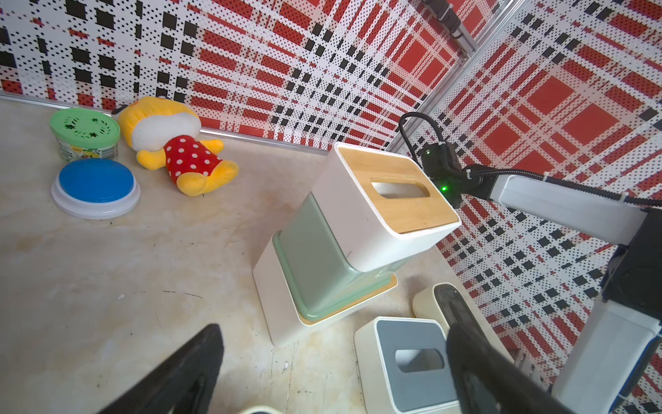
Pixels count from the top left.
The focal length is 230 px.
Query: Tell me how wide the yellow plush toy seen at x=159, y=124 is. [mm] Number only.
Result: 116
